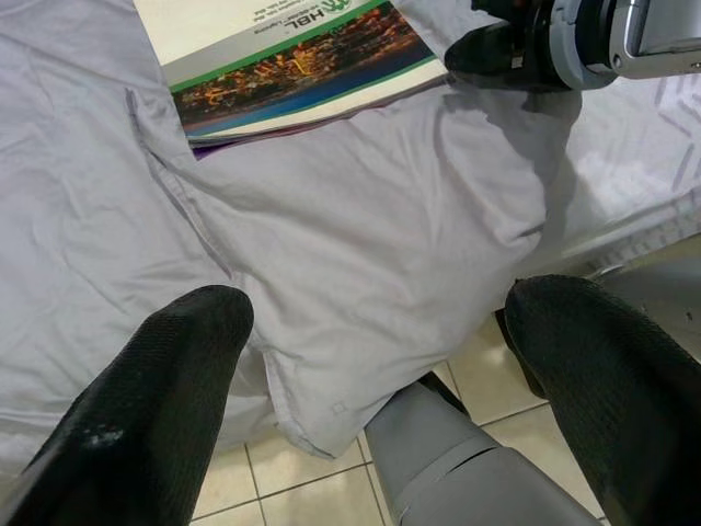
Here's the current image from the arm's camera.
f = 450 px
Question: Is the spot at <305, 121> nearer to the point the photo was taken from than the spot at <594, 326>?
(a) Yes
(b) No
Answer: (b)

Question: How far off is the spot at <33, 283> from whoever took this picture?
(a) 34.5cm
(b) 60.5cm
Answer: (a)

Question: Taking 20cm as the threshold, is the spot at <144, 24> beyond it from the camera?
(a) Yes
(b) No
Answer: (a)

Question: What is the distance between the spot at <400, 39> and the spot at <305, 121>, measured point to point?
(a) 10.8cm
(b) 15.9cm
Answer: (a)

